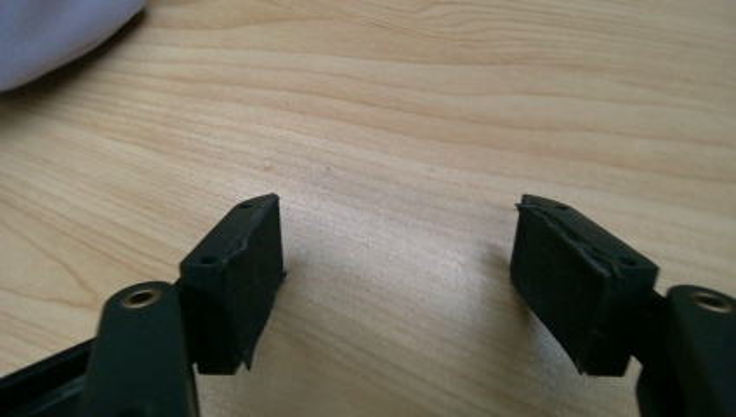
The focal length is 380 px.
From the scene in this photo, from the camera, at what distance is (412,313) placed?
0.334ft

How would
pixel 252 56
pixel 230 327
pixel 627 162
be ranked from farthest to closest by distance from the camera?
pixel 252 56 → pixel 627 162 → pixel 230 327

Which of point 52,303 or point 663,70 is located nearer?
point 52,303

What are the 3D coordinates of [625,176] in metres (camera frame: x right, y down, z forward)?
(0.084, -0.010, 0.121)

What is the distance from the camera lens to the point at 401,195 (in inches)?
4.68

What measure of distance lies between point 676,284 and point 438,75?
0.101m

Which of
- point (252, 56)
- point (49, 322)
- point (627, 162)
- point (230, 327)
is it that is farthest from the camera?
point (252, 56)

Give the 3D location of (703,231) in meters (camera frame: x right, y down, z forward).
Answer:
(0.101, 0.007, 0.112)

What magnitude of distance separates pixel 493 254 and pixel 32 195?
146 millimetres

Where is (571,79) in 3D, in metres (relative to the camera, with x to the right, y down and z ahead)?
(0.077, -0.049, 0.142)

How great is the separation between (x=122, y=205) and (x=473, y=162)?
0.113m

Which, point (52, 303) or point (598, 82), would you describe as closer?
point (52, 303)

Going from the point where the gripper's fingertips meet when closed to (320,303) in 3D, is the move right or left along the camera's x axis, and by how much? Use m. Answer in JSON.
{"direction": "left", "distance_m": 0.022}

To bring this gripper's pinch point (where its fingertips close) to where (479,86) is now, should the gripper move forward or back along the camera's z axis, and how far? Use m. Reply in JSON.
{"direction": "forward", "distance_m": 0.028}

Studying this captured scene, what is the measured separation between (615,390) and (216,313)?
95 mm

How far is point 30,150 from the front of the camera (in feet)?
0.425

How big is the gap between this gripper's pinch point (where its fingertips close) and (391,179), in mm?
18

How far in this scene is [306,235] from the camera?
0.113 m

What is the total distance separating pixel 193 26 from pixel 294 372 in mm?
146

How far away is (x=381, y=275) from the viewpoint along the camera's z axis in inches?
4.21

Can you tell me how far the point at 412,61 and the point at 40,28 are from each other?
0.128 metres

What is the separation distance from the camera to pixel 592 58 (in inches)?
5.79

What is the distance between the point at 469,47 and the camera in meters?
0.150

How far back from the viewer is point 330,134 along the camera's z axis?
5.14 inches

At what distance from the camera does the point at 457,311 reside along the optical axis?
0.334 ft

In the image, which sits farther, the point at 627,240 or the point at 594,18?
the point at 594,18

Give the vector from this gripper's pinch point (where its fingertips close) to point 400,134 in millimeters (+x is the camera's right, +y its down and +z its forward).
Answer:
(2, -32, 18)
